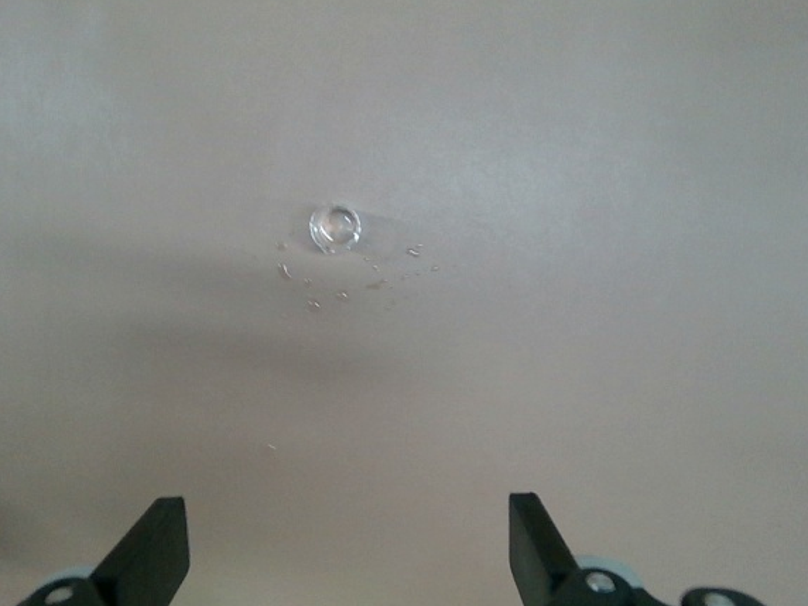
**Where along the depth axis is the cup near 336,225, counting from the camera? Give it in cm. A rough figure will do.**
61 centimeters.

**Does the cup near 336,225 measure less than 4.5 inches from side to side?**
Yep.

